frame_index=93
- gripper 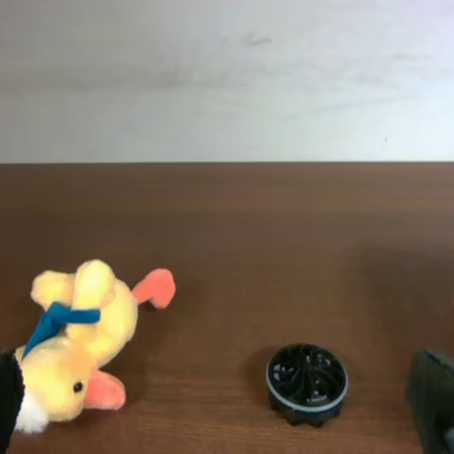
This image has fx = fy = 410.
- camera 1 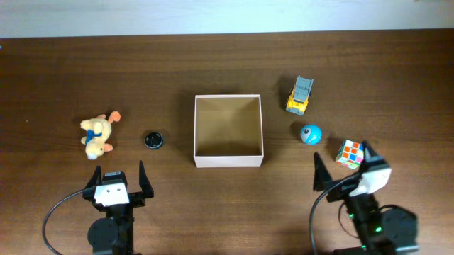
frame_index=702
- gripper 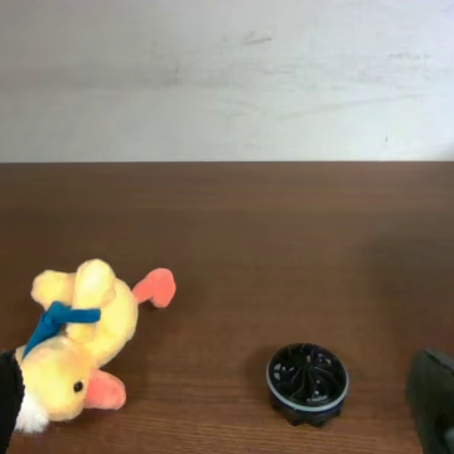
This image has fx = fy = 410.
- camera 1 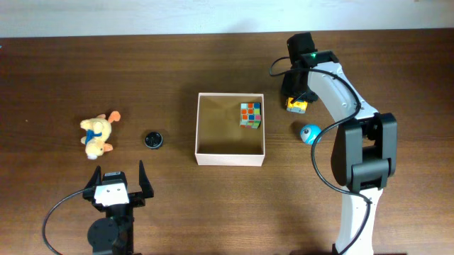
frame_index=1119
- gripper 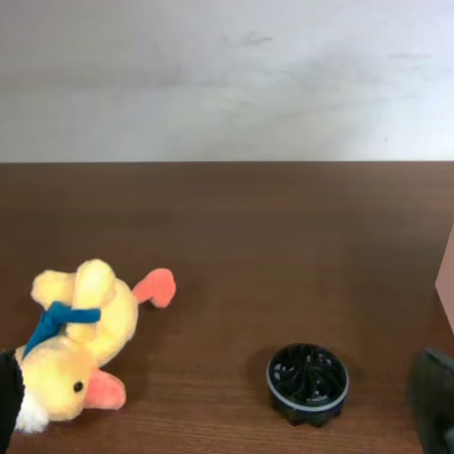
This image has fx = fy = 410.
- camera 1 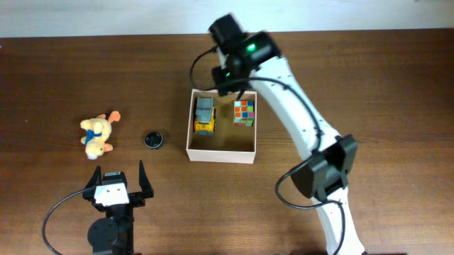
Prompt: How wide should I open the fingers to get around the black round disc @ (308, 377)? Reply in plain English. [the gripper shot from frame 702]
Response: I'd estimate 5.1 cm.

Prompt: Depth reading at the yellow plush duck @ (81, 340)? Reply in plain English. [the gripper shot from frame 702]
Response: Around 26.9 cm.

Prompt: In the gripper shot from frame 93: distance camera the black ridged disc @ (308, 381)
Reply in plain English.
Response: It's roughly 26.2 cm from the lens.

